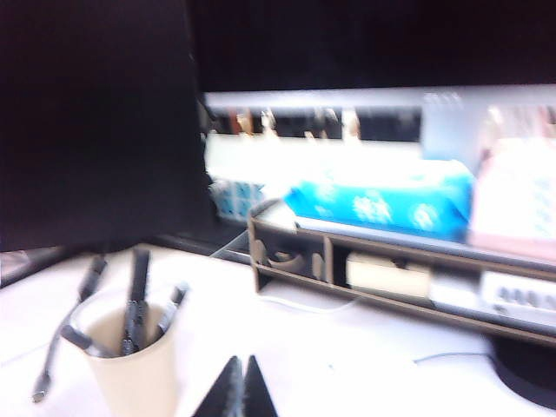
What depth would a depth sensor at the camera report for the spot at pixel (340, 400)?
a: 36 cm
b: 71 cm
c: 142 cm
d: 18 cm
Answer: a
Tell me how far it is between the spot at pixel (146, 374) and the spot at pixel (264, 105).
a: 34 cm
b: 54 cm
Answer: a
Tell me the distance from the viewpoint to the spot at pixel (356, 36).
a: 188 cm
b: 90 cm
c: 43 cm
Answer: c
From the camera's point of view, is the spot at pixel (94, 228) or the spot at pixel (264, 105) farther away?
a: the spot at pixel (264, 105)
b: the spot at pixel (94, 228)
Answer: b
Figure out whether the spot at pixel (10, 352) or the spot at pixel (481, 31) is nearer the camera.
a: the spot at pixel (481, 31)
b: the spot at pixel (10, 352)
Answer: a
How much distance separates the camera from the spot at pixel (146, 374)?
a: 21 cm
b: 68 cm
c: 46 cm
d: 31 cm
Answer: d
